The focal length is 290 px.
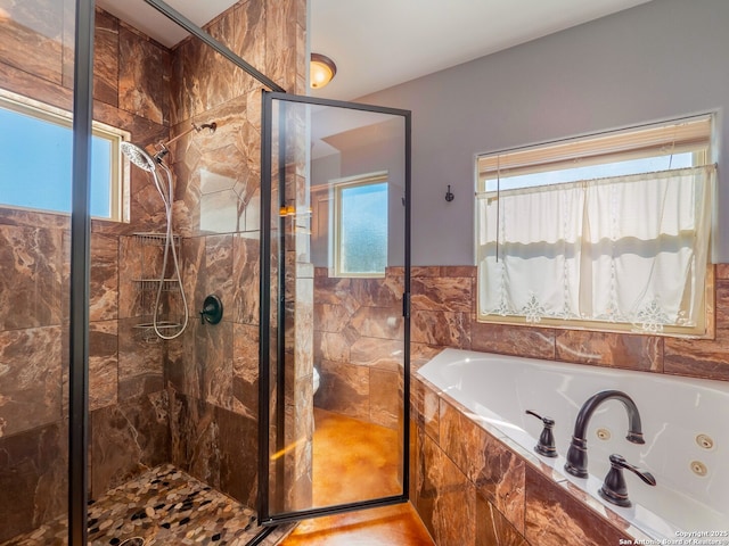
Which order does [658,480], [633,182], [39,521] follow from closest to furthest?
[39,521] < [658,480] < [633,182]

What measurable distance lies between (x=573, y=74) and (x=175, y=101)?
2.53 metres

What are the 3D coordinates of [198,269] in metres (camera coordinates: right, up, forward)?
(-1.00, 0.02, 1.76)

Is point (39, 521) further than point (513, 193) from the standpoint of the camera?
No

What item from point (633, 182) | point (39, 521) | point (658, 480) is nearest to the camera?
point (39, 521)

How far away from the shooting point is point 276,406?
4.79 ft

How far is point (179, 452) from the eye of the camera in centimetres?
182

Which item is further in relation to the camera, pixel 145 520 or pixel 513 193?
pixel 513 193

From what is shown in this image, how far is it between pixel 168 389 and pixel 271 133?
5.54 feet

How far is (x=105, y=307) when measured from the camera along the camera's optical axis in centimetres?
162

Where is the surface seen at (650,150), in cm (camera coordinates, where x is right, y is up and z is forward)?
(168, 72, 170)

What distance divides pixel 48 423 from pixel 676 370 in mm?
2933

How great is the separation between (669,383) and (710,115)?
1453mm

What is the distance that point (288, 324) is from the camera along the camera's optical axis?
1479 mm

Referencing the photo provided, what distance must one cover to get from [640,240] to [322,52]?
2357 millimetres

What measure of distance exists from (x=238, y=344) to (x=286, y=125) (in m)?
1.18

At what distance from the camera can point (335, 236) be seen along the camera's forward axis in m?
1.81

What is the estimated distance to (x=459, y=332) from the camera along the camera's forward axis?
2164 millimetres

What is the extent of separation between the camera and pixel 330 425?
1902 millimetres

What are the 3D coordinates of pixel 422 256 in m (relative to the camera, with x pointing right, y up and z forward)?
(0.46, 0.13, 2.32)

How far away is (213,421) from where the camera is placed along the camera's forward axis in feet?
5.51

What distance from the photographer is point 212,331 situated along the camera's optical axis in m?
1.70

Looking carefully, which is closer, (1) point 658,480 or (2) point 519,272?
(1) point 658,480
